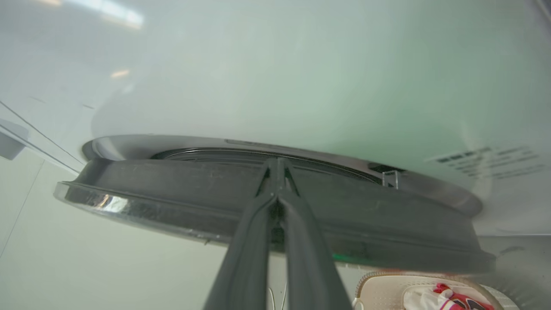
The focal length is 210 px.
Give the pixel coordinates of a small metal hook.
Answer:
[389, 178]

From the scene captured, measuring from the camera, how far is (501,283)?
39.4 cm

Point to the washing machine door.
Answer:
(172, 190)
